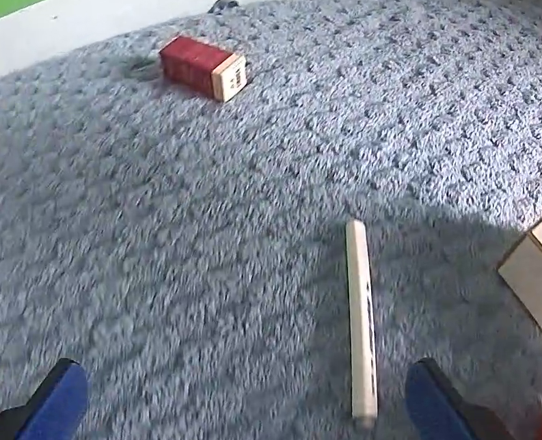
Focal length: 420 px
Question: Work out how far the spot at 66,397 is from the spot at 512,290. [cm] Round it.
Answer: 25

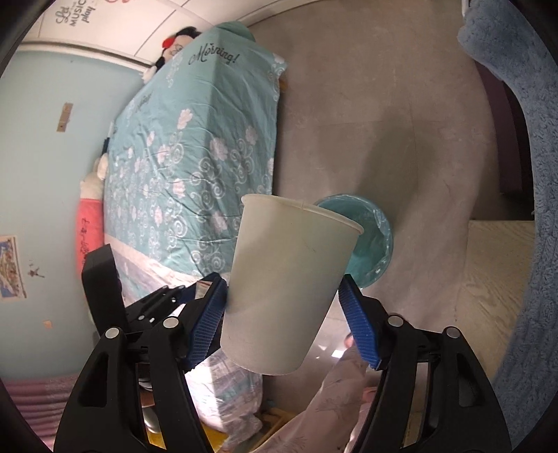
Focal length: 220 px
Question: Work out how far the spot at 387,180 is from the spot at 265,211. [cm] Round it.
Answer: 72

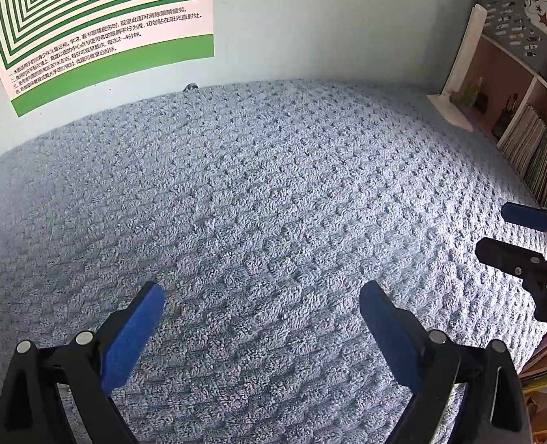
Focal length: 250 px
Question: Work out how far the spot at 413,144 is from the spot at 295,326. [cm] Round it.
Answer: 39

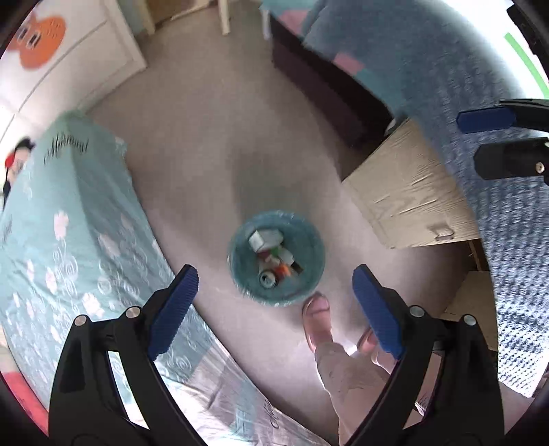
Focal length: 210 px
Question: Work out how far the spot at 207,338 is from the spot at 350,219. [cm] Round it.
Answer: 70

